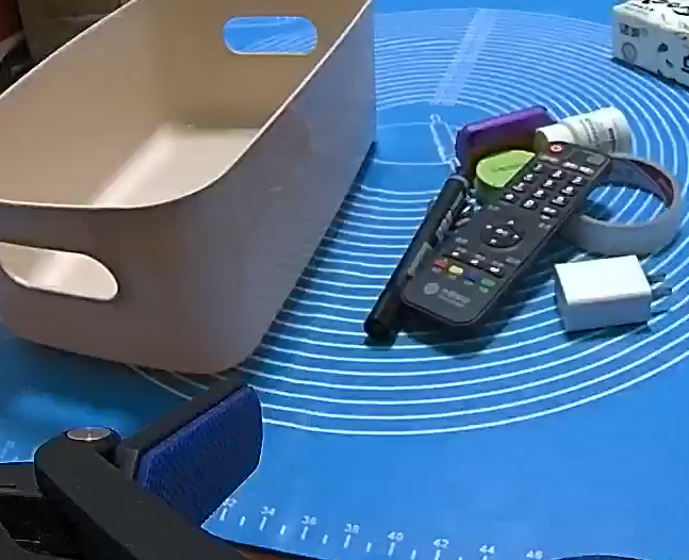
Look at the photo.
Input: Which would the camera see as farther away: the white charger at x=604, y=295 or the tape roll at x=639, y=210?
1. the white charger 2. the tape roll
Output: 2
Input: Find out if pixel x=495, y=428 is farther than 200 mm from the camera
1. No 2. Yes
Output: 2
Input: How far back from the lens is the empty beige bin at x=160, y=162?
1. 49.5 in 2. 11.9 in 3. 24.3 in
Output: 3
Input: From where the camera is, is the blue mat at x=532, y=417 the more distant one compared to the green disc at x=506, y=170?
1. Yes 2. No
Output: 2
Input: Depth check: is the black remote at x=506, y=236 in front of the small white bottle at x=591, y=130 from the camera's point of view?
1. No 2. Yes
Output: 2
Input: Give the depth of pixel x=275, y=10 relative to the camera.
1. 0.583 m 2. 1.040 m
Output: 1
